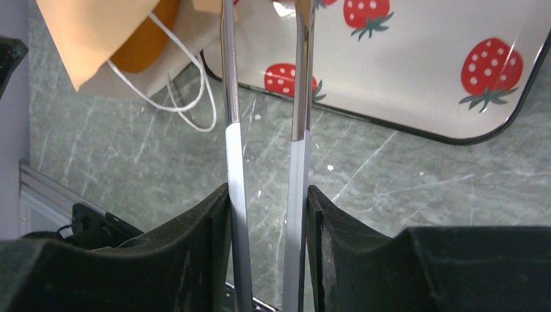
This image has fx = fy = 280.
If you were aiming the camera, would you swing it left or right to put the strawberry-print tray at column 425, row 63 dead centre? Right.
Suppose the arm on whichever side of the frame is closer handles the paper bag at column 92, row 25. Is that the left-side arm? Yes.
